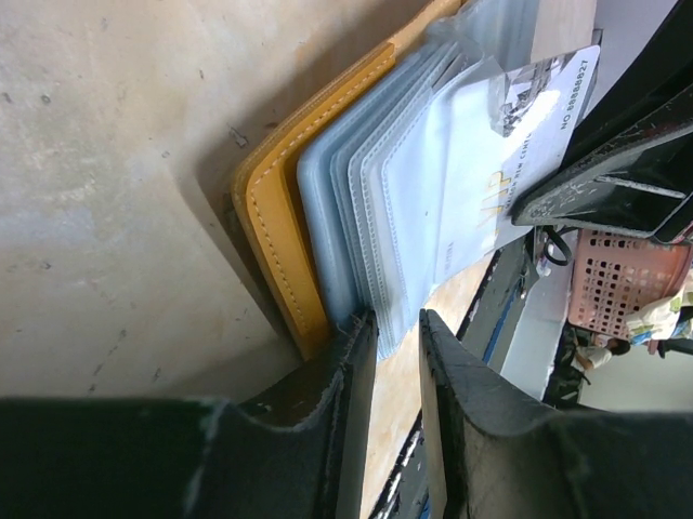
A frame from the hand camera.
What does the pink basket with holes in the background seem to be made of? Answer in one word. Plastic
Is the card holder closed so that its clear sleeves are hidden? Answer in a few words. No, the sleeves are showing.
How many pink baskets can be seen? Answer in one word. One
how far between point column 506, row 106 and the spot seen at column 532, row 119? 0.016 m
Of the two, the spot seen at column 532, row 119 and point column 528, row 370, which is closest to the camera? the spot seen at column 532, row 119
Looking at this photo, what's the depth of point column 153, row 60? 0.079 m
